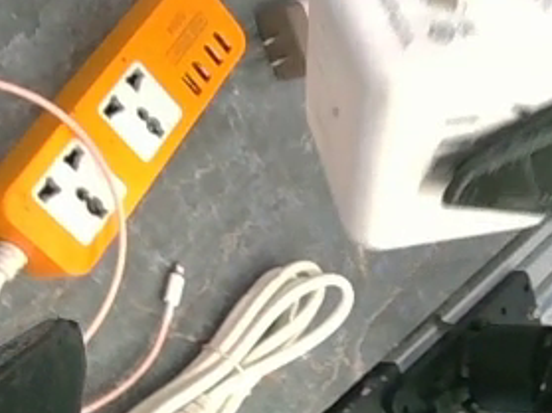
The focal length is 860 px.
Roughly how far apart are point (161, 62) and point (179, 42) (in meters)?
0.016

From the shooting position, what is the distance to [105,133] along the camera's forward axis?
379 millimetres

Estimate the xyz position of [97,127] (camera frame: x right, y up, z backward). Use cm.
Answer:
(-7.6, 3.4, -37.6)

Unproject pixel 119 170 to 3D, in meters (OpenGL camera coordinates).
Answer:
(-0.068, 0.015, -0.382)

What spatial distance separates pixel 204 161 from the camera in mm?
458

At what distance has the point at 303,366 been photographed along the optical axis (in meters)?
0.497

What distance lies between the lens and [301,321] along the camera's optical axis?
45.9 cm

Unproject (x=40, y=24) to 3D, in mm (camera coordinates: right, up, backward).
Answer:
(-105, 82, -396)

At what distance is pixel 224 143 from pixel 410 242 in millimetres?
275

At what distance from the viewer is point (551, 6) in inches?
7.29

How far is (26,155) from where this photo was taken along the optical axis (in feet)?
1.178

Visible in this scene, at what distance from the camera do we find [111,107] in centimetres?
38.7

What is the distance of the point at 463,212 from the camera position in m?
0.198

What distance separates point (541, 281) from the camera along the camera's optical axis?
699 millimetres

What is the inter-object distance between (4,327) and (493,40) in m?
0.268
